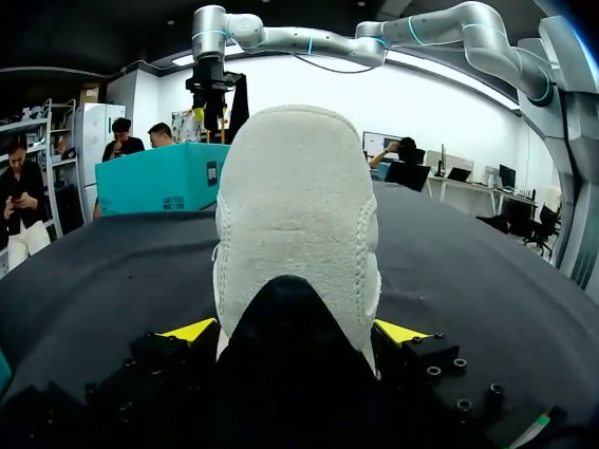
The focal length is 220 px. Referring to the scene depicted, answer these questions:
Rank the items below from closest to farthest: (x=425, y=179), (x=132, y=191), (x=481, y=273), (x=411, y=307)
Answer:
(x=411, y=307), (x=481, y=273), (x=132, y=191), (x=425, y=179)

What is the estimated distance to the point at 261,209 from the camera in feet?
0.218

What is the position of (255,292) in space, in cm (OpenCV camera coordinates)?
(-1.4, 2.1, 6.6)

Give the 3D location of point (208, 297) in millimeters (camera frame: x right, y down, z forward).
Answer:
(-73, 57, 161)

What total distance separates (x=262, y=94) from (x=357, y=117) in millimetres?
1411

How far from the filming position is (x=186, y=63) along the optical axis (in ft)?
8.156

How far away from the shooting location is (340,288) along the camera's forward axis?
65 millimetres

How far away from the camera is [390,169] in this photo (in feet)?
6.607

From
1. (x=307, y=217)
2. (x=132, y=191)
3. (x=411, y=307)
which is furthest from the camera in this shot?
(x=132, y=191)

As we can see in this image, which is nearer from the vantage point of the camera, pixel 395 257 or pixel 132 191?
pixel 395 257

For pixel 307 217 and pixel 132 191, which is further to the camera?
pixel 132 191

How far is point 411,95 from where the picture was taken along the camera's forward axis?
8.893 feet

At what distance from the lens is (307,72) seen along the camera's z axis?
272.1 cm

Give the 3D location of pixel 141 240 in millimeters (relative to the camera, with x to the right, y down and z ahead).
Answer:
(-231, 19, 266)

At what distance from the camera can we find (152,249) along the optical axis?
9.36 inches

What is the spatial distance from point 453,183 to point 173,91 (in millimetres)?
4612

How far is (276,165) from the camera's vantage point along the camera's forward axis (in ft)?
0.216

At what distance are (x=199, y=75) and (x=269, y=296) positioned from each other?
655 mm

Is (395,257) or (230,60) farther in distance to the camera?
(230,60)

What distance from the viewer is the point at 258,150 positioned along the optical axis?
6.6 centimetres

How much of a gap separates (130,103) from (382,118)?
3.826 meters

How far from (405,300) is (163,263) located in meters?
0.241

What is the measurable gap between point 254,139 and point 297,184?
21 mm
